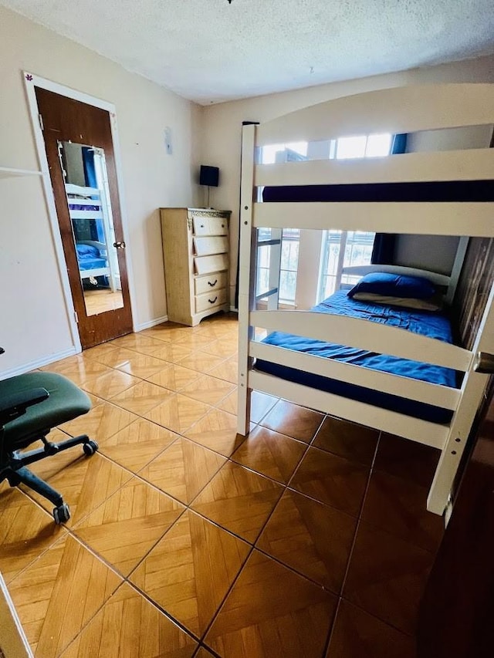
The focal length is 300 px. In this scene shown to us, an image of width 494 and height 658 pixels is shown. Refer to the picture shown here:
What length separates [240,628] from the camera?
0.95 m

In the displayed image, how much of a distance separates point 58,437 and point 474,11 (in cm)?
369

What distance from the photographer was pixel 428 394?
1.20 m

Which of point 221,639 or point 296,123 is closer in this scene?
point 221,639

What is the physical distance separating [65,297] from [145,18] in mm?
2126

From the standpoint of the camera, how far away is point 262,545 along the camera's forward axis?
1.18 meters

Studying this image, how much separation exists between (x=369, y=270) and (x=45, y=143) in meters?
3.06

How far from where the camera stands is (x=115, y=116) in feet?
9.13

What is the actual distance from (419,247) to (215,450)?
2.73m

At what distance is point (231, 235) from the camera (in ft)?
13.0

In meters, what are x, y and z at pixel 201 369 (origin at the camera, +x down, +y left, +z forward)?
(0.35, 0.39, 2.57)

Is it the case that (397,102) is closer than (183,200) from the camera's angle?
Yes

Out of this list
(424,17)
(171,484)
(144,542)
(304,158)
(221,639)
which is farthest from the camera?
(304,158)

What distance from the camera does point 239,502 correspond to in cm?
136

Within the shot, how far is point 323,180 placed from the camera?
1.19 m

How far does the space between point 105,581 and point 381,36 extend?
358 centimetres

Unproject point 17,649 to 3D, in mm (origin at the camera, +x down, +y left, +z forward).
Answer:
(715, 512, 672)

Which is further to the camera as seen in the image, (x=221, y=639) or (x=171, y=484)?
(x=171, y=484)

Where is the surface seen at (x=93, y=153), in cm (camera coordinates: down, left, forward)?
(-155, 135, 265)

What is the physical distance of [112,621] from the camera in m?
0.95

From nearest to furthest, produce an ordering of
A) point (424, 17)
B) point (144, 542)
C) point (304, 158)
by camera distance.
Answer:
point (144, 542)
point (424, 17)
point (304, 158)

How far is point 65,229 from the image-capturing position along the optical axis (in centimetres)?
255

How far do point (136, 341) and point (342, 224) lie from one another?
8.35 feet
